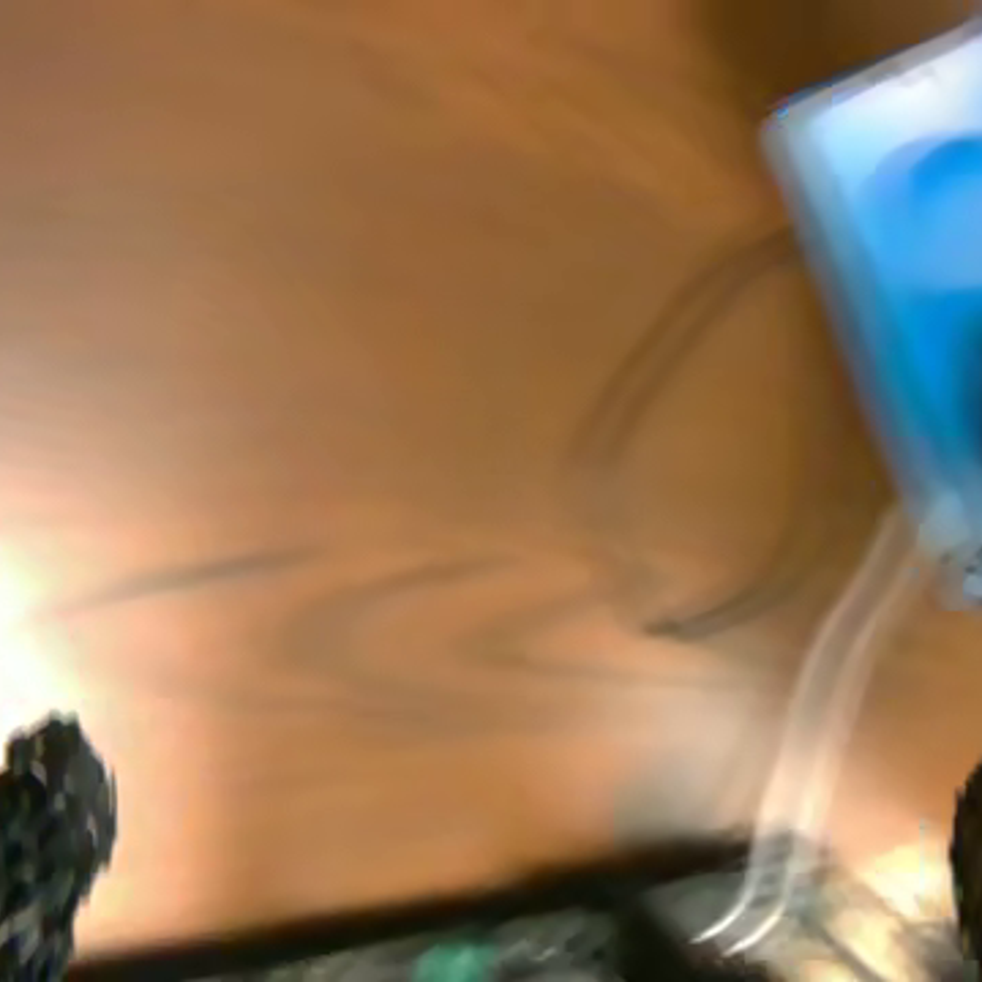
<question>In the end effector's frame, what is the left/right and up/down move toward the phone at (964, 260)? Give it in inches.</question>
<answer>It's 4.8 in to the right and 0.8 in up.</answer>
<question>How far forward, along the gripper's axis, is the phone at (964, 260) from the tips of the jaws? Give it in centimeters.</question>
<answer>About 18.2 cm.</answer>
